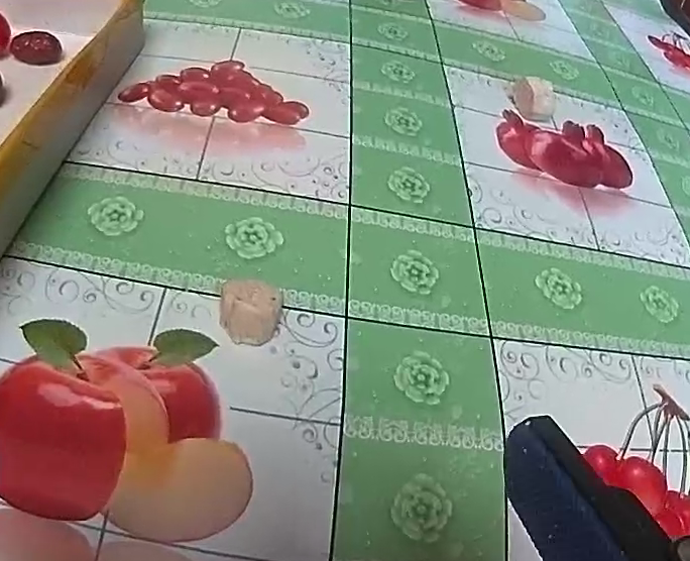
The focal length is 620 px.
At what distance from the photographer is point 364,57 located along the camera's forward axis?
34.7 centimetres

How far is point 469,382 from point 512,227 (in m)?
0.090

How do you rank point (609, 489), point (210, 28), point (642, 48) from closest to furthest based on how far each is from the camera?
point (609, 489), point (210, 28), point (642, 48)

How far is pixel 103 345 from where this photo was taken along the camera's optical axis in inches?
7.74

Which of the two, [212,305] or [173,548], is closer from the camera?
[173,548]

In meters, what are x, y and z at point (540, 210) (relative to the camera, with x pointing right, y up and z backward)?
(0.096, 0.032, -0.290)

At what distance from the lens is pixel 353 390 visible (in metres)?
0.208

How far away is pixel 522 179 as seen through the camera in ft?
0.995

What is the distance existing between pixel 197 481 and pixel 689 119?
0.411 meters

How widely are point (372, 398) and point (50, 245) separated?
0.133m

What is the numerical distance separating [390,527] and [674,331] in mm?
166

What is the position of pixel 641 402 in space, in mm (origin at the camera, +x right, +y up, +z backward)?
(121, -50, -228)

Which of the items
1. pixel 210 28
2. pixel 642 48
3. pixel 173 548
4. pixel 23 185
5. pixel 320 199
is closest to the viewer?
pixel 173 548

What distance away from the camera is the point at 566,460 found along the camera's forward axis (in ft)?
0.308

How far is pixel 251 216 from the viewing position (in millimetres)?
250

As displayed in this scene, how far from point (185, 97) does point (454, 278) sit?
0.519ft

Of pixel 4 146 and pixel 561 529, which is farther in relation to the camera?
pixel 4 146

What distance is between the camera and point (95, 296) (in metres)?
0.209

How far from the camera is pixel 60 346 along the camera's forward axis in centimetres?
19.2

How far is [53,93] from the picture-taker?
0.206 metres

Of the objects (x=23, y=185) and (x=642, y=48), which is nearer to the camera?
(x=23, y=185)

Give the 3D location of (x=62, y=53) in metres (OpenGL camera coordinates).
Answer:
(-0.153, 0.124, -0.298)

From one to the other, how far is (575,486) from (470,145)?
24.8cm
